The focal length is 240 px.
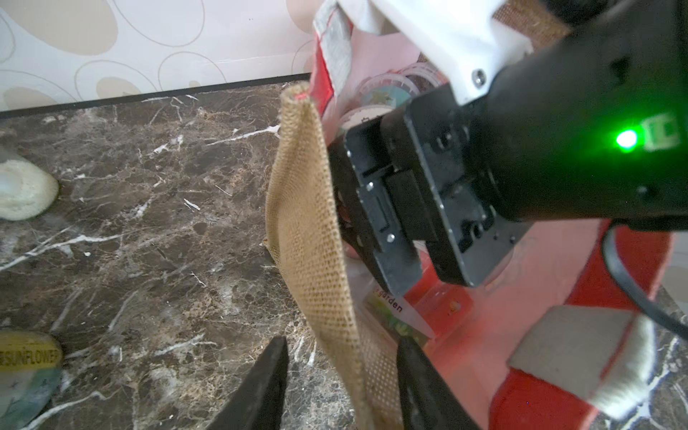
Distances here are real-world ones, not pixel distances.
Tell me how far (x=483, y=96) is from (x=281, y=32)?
0.433 metres

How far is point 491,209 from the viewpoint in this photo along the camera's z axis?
0.091 m

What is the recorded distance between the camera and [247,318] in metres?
0.276

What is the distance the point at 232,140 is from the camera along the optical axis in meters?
0.366

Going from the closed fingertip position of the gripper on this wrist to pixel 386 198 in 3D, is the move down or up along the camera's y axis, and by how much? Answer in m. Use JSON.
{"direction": "up", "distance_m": 0.056}

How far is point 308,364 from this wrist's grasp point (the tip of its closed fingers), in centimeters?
20.3

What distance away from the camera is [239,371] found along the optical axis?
25.5cm

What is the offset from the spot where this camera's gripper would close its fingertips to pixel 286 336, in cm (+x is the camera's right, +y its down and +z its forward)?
(-6.2, 7.9, 17.8)

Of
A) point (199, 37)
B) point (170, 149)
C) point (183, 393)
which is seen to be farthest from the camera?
point (199, 37)

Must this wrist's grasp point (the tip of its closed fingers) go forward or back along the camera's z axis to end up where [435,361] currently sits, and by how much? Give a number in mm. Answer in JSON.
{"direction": "forward", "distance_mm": 56}

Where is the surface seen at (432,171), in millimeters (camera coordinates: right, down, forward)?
(30, -13, 80)

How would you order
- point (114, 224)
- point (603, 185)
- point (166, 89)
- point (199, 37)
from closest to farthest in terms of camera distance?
1. point (603, 185)
2. point (114, 224)
3. point (199, 37)
4. point (166, 89)

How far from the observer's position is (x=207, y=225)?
31.1cm

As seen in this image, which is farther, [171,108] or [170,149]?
[171,108]

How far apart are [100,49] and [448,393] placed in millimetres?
533

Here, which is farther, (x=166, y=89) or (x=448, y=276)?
(x=166, y=89)

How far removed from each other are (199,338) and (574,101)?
1.086ft

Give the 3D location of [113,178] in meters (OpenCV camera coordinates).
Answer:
(-0.302, -0.045, 0.319)

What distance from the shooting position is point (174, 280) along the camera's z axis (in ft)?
0.921

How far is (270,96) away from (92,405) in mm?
420

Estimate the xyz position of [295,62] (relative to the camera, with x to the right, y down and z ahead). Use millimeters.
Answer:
(-87, -269, 454)

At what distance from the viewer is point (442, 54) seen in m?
0.084

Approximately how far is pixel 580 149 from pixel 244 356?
0.305m

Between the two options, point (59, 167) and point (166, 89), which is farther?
point (166, 89)

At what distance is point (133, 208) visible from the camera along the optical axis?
30.7cm

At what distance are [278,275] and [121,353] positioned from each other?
170 millimetres

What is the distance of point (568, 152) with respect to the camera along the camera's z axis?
64mm
